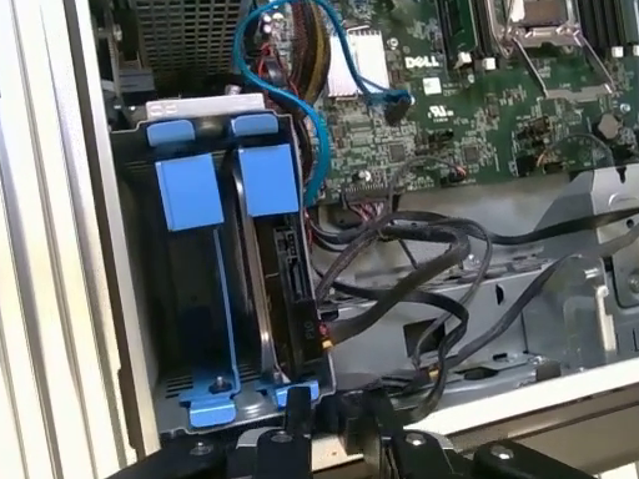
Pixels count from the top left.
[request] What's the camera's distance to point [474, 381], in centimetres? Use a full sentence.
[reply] Point [474, 381] has a depth from the camera of 24.9 centimetres.
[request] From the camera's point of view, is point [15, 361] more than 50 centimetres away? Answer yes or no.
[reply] No.
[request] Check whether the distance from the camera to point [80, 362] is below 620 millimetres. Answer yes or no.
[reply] Yes.
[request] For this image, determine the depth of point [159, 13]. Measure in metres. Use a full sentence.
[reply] Point [159, 13] has a depth from the camera of 0.213 metres.
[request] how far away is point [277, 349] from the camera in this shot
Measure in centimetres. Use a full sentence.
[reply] The distance from the camera to point [277, 349] is 19.2 centimetres.
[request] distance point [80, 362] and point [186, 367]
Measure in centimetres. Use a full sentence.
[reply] The segment joining point [80, 362] and point [186, 367] has a length of 8.6 centimetres.
